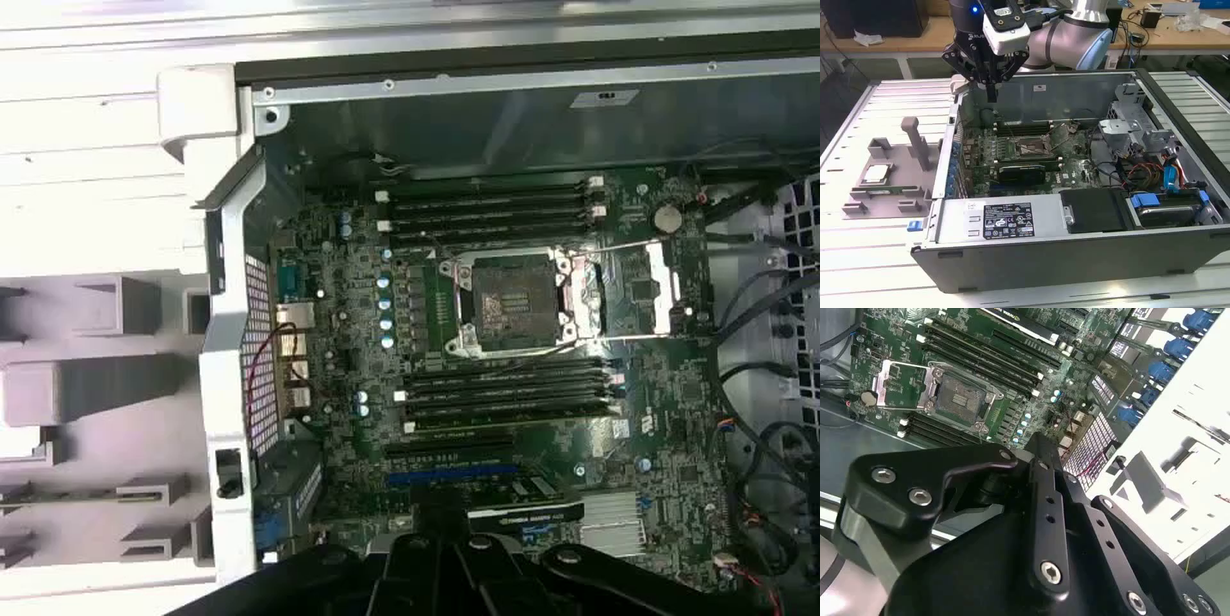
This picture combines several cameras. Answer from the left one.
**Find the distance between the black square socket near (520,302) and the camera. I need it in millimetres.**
358 mm

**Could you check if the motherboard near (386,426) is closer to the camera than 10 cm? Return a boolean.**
False

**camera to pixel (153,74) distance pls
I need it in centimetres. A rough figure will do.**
38 cm

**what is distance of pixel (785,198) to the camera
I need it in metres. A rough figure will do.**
0.37 m

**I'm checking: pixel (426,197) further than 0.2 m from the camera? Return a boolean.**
True

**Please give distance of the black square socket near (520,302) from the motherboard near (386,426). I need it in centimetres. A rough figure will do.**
13 cm

